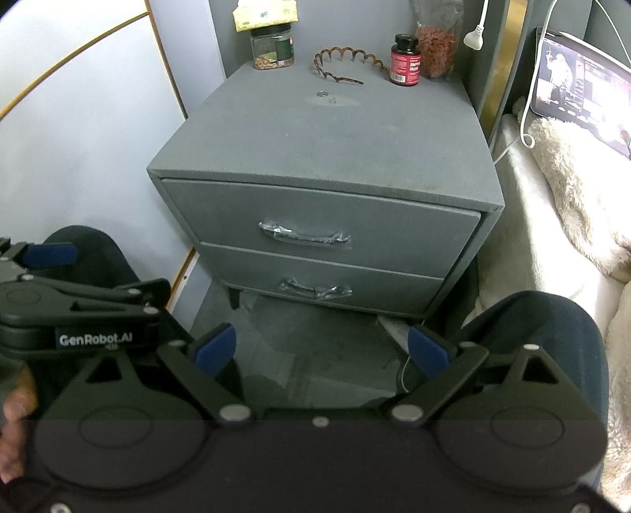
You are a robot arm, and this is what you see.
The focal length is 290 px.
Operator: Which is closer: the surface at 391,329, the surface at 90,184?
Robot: surface at 90,184
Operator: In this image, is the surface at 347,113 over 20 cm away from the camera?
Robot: yes
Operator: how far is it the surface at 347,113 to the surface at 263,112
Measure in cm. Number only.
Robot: 13.4
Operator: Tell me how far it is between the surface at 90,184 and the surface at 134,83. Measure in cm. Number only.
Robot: 20.7
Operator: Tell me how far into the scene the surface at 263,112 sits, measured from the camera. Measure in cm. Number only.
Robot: 41.8
